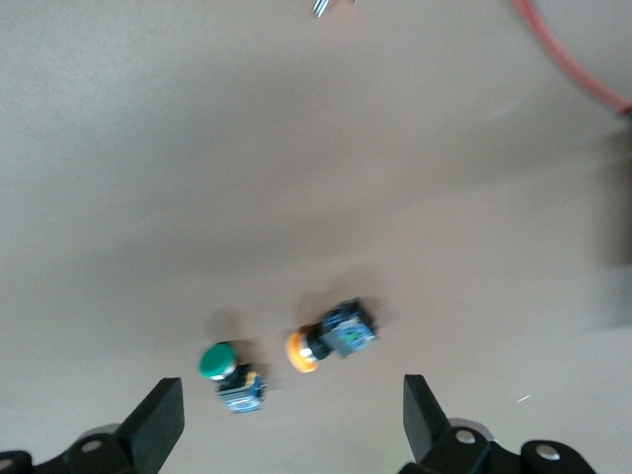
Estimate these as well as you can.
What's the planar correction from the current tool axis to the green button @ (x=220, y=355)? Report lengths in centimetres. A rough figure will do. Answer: It's 9 centimetres to the left and 7 centimetres down in the gripper's frame.
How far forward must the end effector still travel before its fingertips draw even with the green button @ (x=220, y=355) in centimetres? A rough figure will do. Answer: Estimated 21 centimetres.
